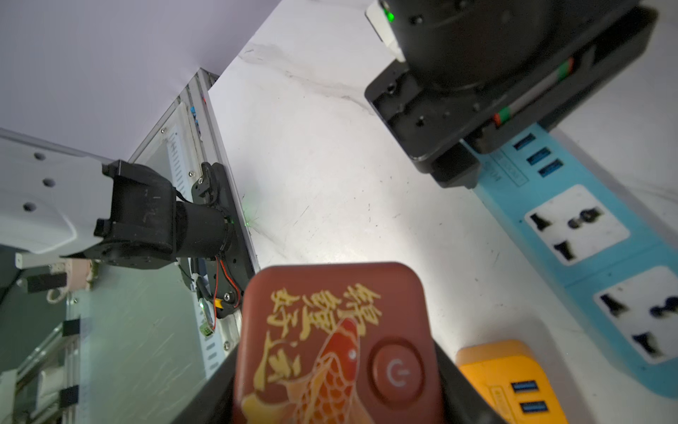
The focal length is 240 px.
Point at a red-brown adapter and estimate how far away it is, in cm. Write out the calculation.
Position in the image: (331, 348)
Endpoints: (239, 343), (434, 343)
Span in pixels = 434 - 239 = 195 px
Actual span: about 5.4 cm
Distance = focal length * actual span / span in pixels = 240 * 5.4 / 195 = 6.6 cm
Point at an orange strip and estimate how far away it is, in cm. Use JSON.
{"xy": [514, 386], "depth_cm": 13.8}
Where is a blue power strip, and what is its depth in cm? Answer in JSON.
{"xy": [576, 223], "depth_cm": 13.5}
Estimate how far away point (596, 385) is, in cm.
14.3
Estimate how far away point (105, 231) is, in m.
0.189
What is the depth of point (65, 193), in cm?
17.2
